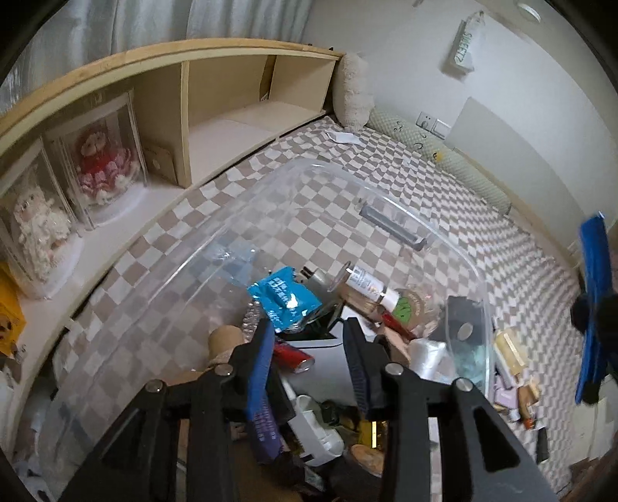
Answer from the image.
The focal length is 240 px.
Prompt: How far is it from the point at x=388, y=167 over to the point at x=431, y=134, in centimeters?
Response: 48.4cm.

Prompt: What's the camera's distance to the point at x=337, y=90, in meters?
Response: 0.747m.

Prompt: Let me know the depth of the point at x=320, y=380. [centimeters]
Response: 18.5cm.

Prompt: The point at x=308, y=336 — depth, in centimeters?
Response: 25.6cm.

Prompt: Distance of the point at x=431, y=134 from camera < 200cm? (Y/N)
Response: Y.

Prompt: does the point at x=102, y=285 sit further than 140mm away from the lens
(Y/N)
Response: Y.

